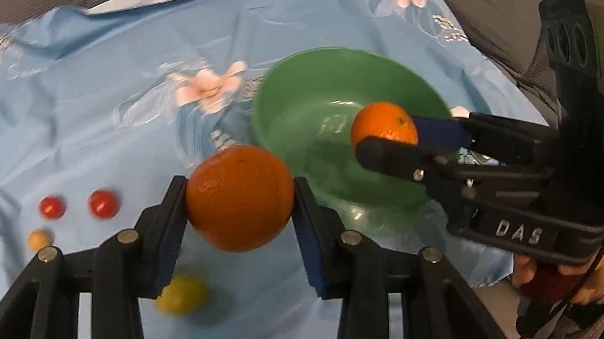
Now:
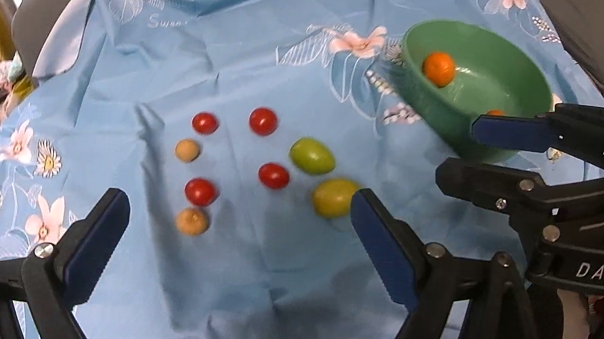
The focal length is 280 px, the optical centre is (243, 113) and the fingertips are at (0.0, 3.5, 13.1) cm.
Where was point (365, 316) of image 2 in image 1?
out of view
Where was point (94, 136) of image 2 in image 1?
out of view
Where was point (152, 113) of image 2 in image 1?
[6, 199]
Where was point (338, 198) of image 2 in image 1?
[177, 301]
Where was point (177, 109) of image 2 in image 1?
[29, 189]
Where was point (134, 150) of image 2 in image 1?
out of view
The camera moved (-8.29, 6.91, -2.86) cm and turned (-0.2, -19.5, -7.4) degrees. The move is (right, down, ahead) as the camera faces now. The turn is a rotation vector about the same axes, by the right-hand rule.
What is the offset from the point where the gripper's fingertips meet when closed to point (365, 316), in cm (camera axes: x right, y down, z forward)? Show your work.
Match in image 1: out of view, so can't triangulate
Depth by eye ~ 14.3 cm
Right of the camera ~ 8.5 cm
Down from the camera ~ 14.1 cm
Offset = (right, down, depth) - fingertips = (8.5, 14.1, 14.3) - (0.0, 3.5, 13.1) = (8.5, 10.6, 1.2) cm
Between the fingers? no
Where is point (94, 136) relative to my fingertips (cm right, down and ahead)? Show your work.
Match in image 1: out of view, so can't triangulate
Depth by eye ~ 32.1 cm
Right of the camera ~ -19.1 cm
Down from the camera ~ 2.9 cm
Offset = (right, down, depth) - fingertips = (-19.1, 2.9, 32.1) - (0.0, 3.5, 13.1) = (-19.1, -0.6, 19.0) cm
Between the fingers? no
